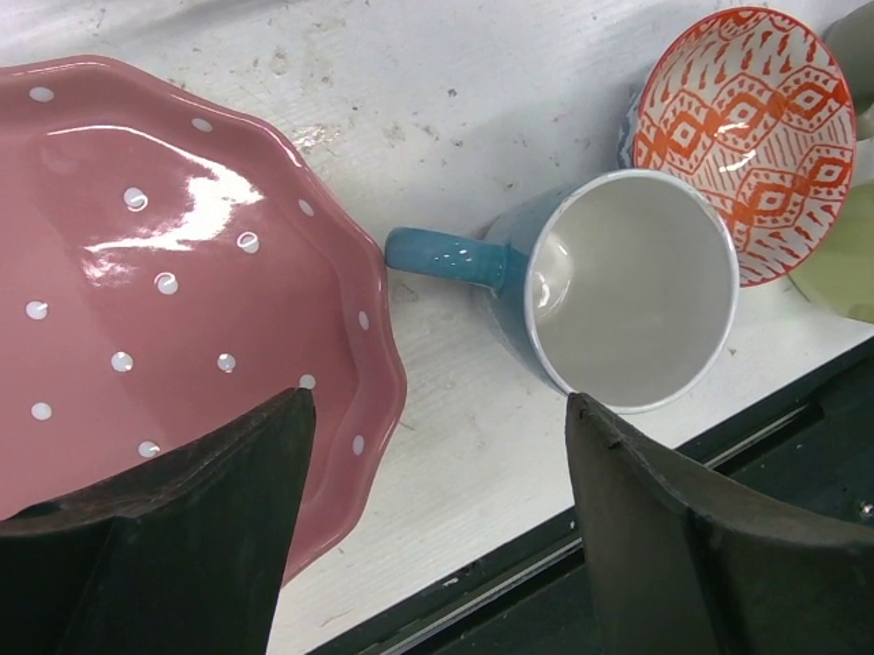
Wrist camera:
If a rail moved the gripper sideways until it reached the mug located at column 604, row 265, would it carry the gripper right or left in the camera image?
right
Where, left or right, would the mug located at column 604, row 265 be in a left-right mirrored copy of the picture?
left
